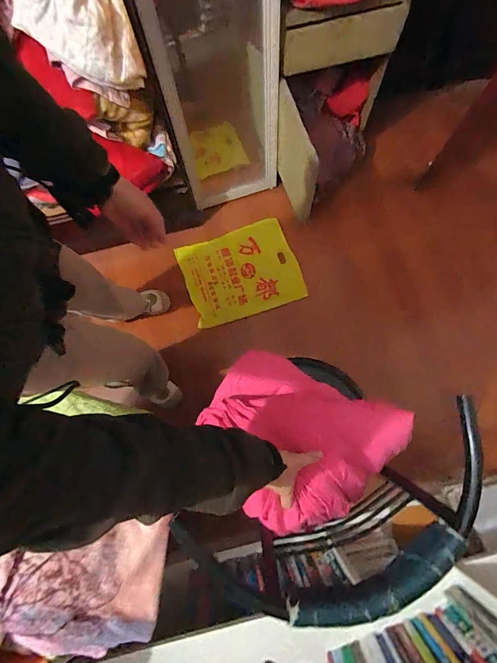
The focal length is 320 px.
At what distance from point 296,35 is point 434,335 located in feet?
4.210

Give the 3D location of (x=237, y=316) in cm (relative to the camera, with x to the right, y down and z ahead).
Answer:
(-4.4, -5.9, 128.8)

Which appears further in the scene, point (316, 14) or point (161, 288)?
point (161, 288)

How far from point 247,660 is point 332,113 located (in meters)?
1.667

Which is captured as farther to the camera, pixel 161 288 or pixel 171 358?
pixel 171 358

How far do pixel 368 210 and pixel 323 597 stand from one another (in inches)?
65.39

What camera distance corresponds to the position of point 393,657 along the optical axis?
1.813ft

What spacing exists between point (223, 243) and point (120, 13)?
751mm

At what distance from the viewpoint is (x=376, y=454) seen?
2.249ft

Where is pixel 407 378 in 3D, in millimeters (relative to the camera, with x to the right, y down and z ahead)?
(721, 213, 1469)

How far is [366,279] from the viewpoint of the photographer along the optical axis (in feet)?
5.555

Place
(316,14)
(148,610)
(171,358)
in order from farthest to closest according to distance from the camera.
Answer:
(171,358) → (316,14) → (148,610)

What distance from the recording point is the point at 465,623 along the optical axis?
0.576m

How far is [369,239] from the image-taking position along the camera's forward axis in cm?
170.4

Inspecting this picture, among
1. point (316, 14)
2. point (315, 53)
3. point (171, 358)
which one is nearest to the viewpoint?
point (316, 14)

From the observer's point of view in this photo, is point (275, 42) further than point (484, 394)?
No

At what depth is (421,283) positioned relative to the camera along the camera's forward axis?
160.6cm

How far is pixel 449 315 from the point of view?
1.522m

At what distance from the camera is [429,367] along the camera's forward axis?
1463 mm

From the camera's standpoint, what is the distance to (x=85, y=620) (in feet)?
1.701

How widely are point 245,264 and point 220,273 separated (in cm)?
11.2

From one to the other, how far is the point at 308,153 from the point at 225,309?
2.232ft

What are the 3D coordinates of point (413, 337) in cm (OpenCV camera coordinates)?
(78.6, 2.8, 154.7)
